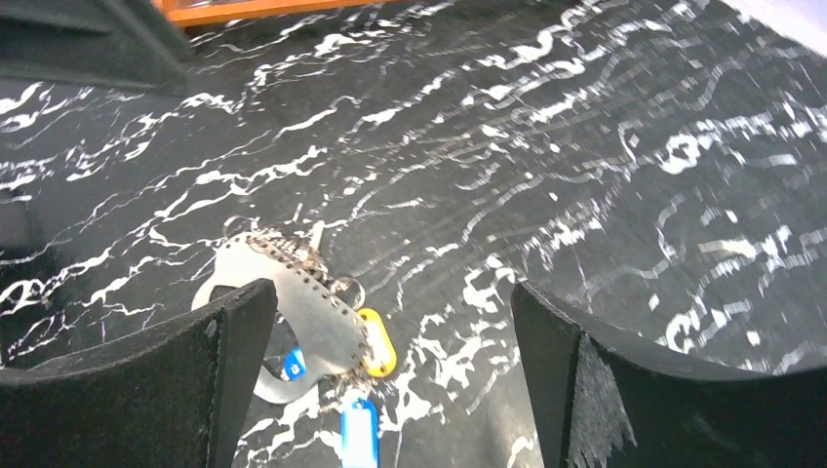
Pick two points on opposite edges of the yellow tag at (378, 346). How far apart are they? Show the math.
Physical span: about 4.4 cm
Edges: (375, 311), (381, 376)
Span in pixels = sqrt((381 - 375)^2 + (376 - 311)^2) = 65 px
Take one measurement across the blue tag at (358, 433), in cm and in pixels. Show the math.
Physical span: about 2.2 cm
Edges: (341, 433), (376, 433)
Span in pixels = 376 - 341 = 35 px
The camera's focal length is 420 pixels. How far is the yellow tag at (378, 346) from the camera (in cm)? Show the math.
Depth = focal length * physical span / span in pixels = 420 * 4.4 / 65 = 28.4 cm
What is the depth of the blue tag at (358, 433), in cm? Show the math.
Depth = focal length * physical span / span in pixels = 420 * 2.2 / 35 = 26.4 cm
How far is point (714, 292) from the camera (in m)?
0.279
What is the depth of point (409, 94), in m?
0.396
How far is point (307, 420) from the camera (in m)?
0.264
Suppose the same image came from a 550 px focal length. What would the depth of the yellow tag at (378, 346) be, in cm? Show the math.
Depth = focal length * physical span / span in pixels = 550 * 4.4 / 65 = 37.2 cm
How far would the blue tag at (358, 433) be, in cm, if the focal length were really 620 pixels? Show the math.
Depth = focal length * physical span / span in pixels = 620 * 2.2 / 35 = 39.0 cm
